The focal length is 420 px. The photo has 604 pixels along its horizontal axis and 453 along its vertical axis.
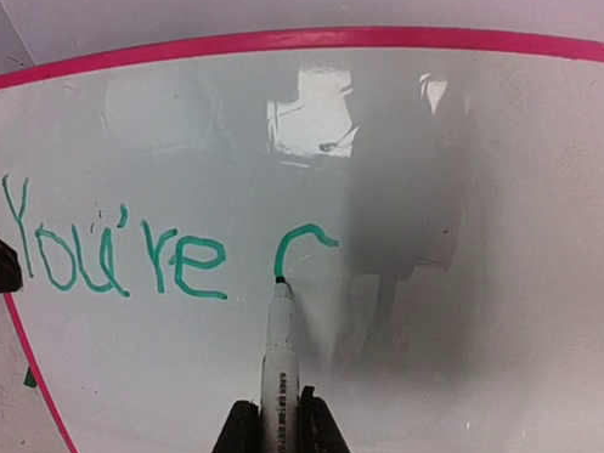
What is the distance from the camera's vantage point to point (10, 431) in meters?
0.290

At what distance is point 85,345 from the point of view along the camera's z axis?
0.175 meters

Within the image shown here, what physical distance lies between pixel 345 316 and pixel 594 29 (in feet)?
1.612

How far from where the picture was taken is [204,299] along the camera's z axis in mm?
149

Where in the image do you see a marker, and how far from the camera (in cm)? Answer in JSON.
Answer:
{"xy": [280, 366], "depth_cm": 10.5}

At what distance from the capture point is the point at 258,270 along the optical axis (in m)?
0.140

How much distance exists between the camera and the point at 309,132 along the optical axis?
0.393 ft

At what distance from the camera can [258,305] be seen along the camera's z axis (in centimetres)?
14.5

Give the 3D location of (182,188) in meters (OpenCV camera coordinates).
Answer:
(-0.039, -0.012, 0.135)

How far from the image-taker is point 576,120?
0.102 metres

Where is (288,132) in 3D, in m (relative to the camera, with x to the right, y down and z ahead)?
(-0.004, -0.027, 0.121)

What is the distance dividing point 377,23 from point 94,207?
1.475ft

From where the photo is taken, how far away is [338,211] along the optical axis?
12.7cm

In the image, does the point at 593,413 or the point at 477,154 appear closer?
the point at 477,154

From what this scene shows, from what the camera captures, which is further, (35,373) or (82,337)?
(35,373)

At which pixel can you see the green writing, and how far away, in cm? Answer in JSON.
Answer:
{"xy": [111, 255], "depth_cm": 15.1}

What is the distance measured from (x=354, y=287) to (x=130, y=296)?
88 millimetres

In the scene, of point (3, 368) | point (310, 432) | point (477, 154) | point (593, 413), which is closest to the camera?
point (310, 432)

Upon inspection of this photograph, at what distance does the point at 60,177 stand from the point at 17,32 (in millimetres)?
761
